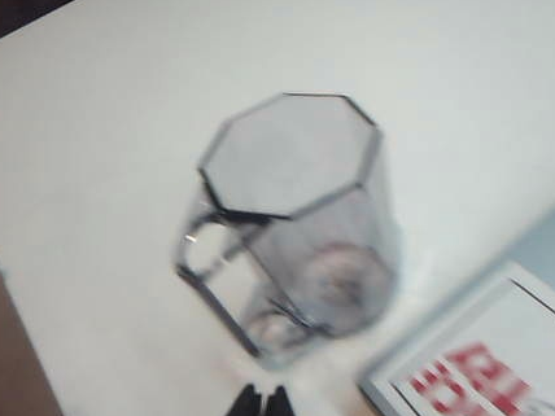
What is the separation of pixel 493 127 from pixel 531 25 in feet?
0.399

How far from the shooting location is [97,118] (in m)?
0.519

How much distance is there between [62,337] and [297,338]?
0.471 feet

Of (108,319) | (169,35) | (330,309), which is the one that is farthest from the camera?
(169,35)

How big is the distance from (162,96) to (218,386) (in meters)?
0.289

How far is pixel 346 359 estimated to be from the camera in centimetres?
29.5

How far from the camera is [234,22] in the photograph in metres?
0.574

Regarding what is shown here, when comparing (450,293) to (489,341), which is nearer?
(489,341)

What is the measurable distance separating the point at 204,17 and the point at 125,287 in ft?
1.085

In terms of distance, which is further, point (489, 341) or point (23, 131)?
point (23, 131)

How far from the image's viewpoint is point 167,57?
0.560m

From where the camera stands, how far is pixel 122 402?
317 mm

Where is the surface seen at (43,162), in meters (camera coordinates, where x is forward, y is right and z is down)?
(0.495, -0.189, -0.037)

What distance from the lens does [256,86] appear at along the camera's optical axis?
0.487 metres

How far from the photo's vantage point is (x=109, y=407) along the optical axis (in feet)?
1.040

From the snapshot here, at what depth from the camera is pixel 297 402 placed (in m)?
0.287

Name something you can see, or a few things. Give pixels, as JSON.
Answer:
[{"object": "water cup", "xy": [295, 223]}]

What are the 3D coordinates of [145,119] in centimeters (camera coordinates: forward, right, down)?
(49.7, -10.9, -7.3)
